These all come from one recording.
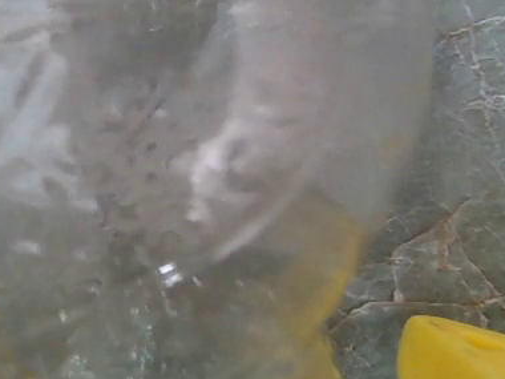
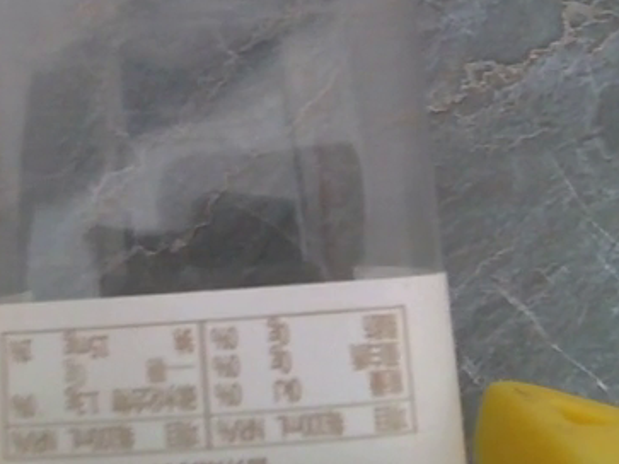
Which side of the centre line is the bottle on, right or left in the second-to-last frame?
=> Left.
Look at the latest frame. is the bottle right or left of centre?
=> Left.
